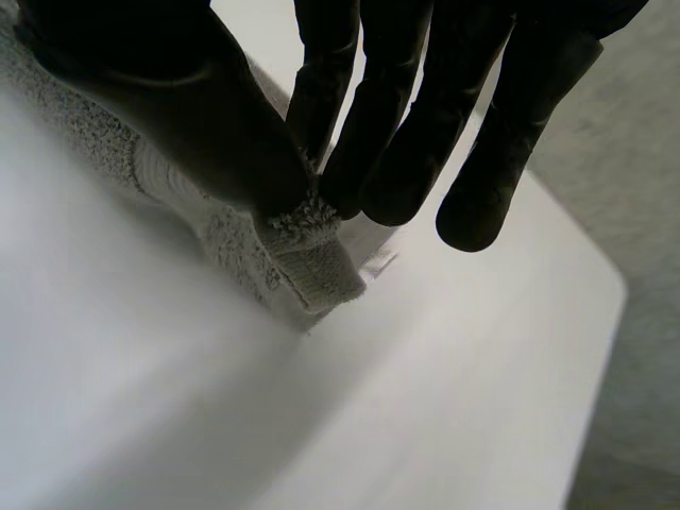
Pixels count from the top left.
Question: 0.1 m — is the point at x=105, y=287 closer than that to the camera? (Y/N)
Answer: N

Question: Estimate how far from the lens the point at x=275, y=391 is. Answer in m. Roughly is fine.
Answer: Close to 0.28 m.

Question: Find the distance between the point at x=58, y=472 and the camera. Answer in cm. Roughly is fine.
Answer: Close to 21 cm.

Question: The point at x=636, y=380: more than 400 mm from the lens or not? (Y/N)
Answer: Y

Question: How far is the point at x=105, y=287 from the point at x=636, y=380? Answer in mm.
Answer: That's roughly 840 mm.

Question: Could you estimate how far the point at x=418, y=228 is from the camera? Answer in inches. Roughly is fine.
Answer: The camera is 17 in from the point at x=418, y=228.

